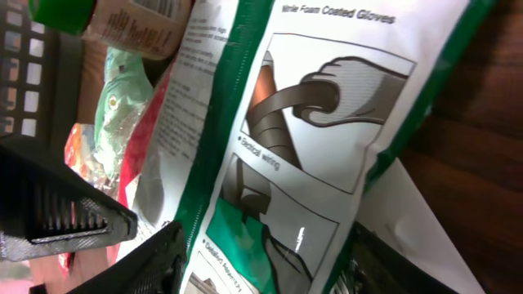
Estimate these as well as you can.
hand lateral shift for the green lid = left by 11 cm
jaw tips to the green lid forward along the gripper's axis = 9 cm
